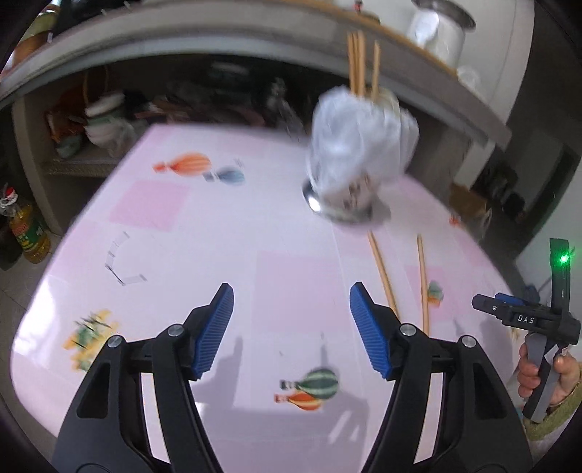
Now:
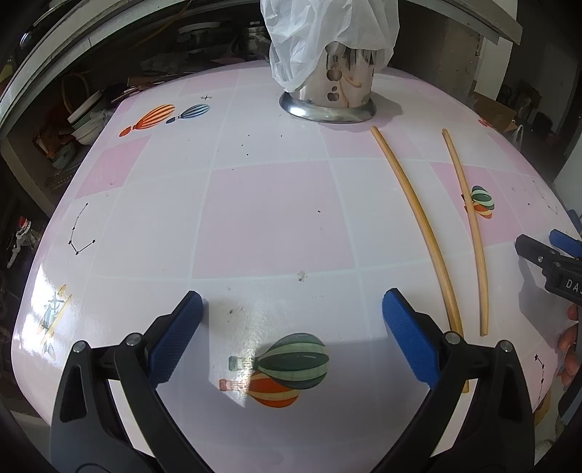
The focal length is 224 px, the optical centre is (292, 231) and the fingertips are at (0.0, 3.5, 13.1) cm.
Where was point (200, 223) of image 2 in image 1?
[252, 290]
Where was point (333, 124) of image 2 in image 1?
[341, 224]
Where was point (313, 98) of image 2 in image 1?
[331, 200]
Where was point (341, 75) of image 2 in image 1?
[358, 187]
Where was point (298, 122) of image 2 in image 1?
[317, 218]
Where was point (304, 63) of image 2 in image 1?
[337, 181]
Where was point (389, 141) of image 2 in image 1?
[379, 245]
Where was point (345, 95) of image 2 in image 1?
[357, 203]
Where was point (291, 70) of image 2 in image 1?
[325, 179]
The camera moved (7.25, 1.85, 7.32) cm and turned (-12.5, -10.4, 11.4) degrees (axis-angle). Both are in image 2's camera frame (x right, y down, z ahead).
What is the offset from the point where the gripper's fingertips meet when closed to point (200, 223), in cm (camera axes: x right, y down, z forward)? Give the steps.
Match in image 1: (252, 290)
Lens distortion: small
With the camera's turn undone = (252, 290) rotated by (12.5, 10.4, -11.4) degrees = (301, 242)
Parallax in x = 301 − 200 = 101 px
Pixels from centre = 301 − 292 = 9 px
Depth = (focal length × move right − pixels from centre × move ahead) / parallax = (224 × 7.25 − 9 × 7.32) / 101 = (1624 − 65.88) / 101 = 1558.12 / 101 = 15.4 cm
Right of the camera ≈ -6.7 cm
Down from the camera ≈ -0.6 cm
From the fingertips = (right, down, depth) − fingertips = (-6.7, -0.6, 15.4) − (0.0, 3.5, 13.1) = (-6.7, -4.1, 2.3) cm
Between the fingers? no
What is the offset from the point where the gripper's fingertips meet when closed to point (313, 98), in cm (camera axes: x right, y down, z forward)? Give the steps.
Match in image 1: (331, 200)
Lens distortion: significant, but it mostly cancels in the depth
With the camera's turn undone = (331, 200) rotated by (12.5, 10.4, -11.4) degrees = (365, 133)
Parallax in x = 365 − 313 = 52 px
Pixels from centre = 365 − 292 = 73 px
Depth = (focal length × move right − pixels from centre × move ahead) / parallax = (224 × 7.25 − 73 × 7.32) / 52 = (1624 − 534.36) / 52 = 1089.64 / 52 = 21.0 cm
Right of the camera ≈ 2.2 cm
Down from the camera ≈ -14.3 cm
From the fingertips = (right, down, depth) − fingertips = (2.2, -14.3, 21.0) − (0.0, 3.5, 13.1) = (2.2, -17.8, 7.9) cm
Between the fingers? no
